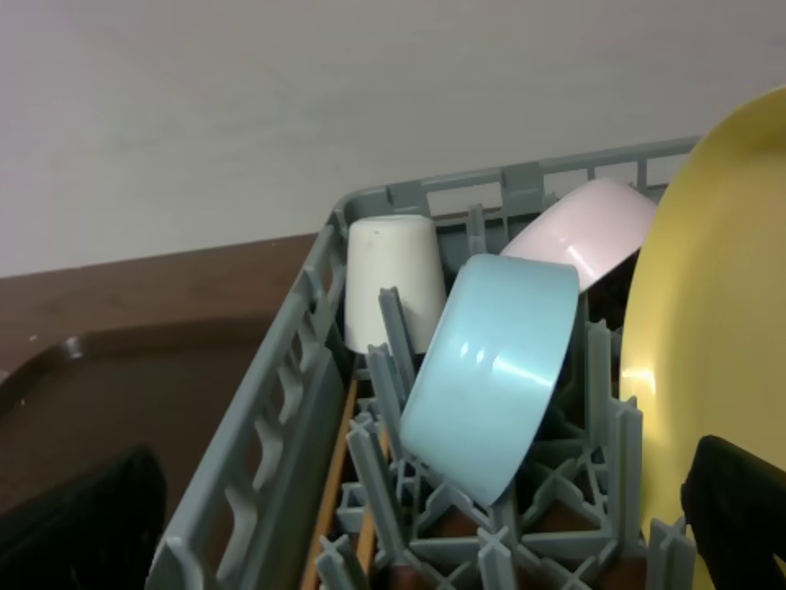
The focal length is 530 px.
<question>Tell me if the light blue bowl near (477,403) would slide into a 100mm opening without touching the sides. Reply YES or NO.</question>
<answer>YES</answer>
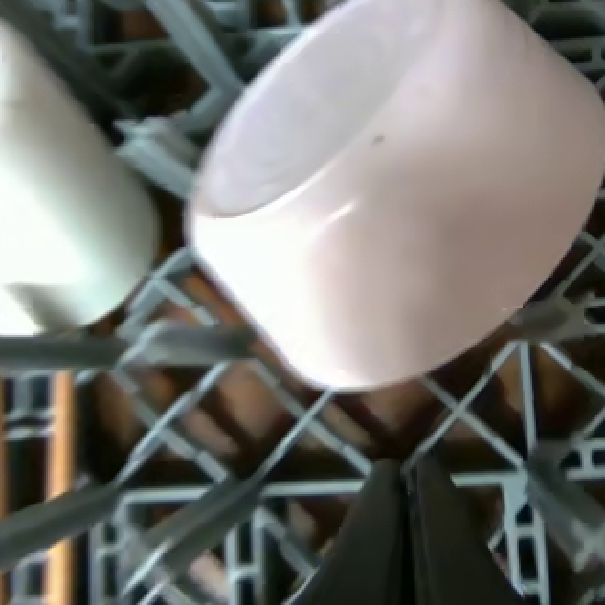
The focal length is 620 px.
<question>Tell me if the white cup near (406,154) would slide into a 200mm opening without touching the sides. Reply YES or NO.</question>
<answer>YES</answer>
